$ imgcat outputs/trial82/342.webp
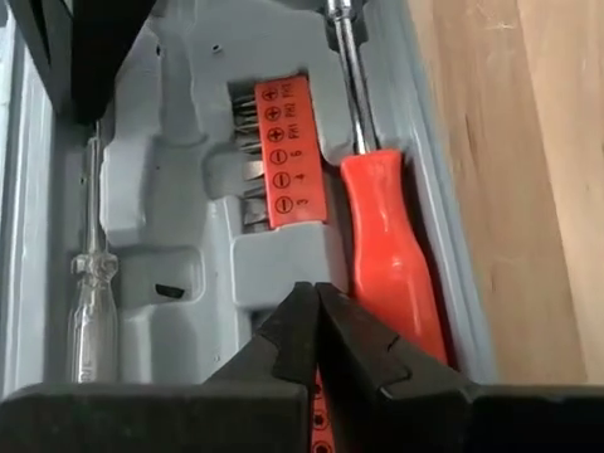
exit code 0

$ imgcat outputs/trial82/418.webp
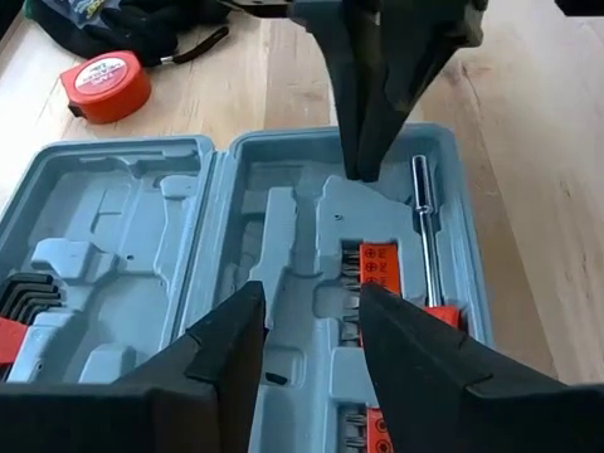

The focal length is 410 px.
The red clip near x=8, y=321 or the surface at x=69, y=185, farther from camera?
The surface at x=69, y=185
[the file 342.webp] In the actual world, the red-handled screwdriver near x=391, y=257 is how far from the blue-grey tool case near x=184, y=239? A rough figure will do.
6 cm
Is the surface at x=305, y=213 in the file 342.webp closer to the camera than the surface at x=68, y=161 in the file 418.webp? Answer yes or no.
Yes
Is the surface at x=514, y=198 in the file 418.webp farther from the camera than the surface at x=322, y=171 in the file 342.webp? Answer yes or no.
Yes
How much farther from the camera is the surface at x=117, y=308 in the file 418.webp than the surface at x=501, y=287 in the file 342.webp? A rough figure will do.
8 cm
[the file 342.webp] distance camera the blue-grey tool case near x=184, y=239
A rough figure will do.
12 cm
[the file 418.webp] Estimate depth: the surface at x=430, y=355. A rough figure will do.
7 cm
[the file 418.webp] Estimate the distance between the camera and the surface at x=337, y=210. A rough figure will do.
21 cm
